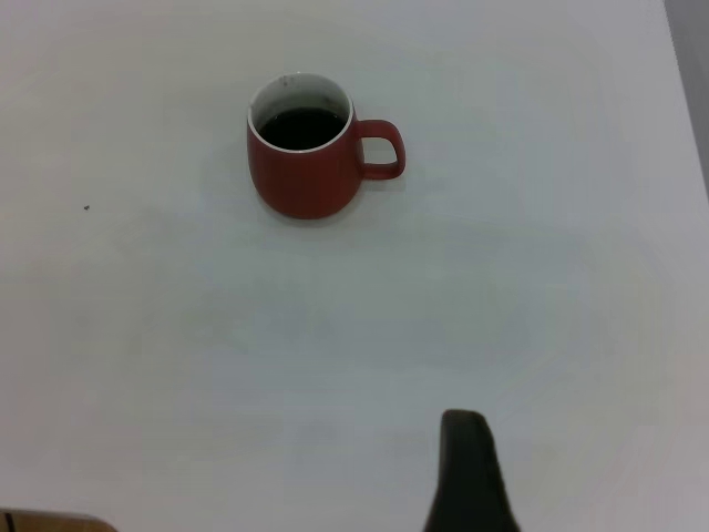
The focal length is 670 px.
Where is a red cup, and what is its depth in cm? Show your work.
Position in the image: (306, 183)
Opposite edges: (279, 77), (350, 200)
Size in pixels = √((350 − 279)² + (200 − 77)²) = 142 px
Real size ≈ 11.2 cm
Depth = focal length × real size ÷ size in pixels = 670 × 11.2 ÷ 142 = 52.8 cm
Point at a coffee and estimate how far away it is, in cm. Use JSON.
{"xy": [306, 128], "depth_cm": 55.1}
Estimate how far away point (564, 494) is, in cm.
46.3
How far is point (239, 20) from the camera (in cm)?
68.0
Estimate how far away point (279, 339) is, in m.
0.516
